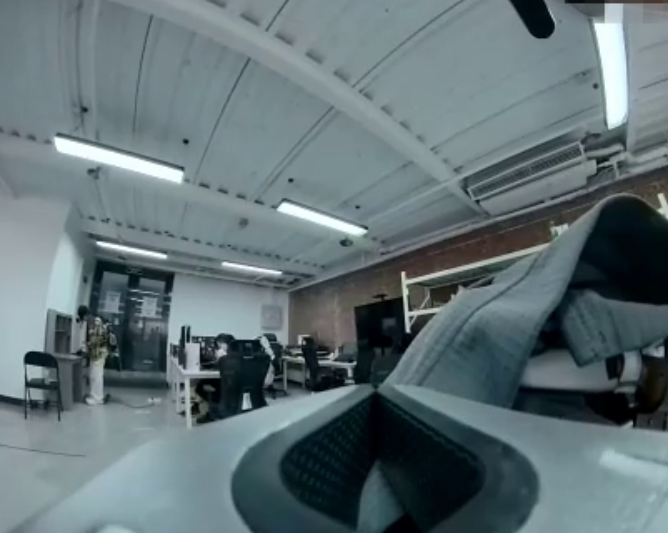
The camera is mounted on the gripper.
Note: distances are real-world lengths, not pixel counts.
The straight-line distance between the spot at <285, 267> and the spot at <330, 122> is 370 cm.
The spot at <330, 122> sits deeper in the scene than the spot at <475, 79>, by 57 cm.
Depth comparison of the spot at <398, 147> and the spot at <285, 267>: the farther is the spot at <285, 267>.
Measured from the camera, the spot at <209, 307> is 546 cm away.
